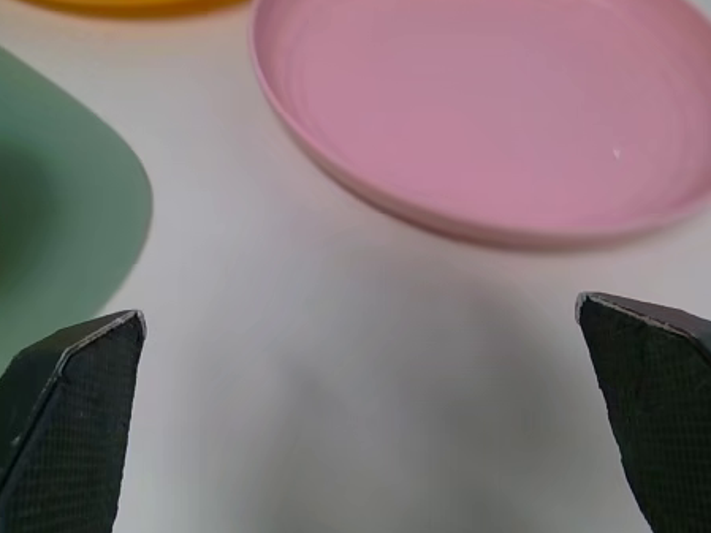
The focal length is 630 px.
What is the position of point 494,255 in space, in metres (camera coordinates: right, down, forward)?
(0.048, -0.004, 0.223)

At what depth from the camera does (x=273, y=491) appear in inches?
6.30

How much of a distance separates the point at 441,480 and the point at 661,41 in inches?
9.19

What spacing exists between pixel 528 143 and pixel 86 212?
17.0 centimetres

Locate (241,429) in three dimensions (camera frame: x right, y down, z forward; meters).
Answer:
(-0.032, 0.045, 0.169)

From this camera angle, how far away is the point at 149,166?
0.746 feet

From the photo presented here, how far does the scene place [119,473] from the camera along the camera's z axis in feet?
0.274

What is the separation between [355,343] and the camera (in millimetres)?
193

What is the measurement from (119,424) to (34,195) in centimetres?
15.5

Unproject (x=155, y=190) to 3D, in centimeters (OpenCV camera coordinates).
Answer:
(-7.2, -2.7, 22.1)

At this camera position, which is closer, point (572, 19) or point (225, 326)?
point (225, 326)

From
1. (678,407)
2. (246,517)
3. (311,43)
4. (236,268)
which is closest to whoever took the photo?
(678,407)

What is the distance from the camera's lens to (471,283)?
214 mm

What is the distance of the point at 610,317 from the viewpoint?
0.096 m

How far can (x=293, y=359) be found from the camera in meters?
0.186

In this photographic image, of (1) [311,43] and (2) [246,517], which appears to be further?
(1) [311,43]

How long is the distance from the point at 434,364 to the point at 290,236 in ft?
0.217

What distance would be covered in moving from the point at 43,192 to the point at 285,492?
135 mm

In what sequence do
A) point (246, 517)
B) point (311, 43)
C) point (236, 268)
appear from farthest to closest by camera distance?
point (311, 43)
point (236, 268)
point (246, 517)

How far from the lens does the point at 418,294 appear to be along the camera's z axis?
0.683 ft

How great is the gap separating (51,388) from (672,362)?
75 millimetres

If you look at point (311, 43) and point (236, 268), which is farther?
point (311, 43)

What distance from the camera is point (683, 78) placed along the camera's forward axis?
0.283 meters
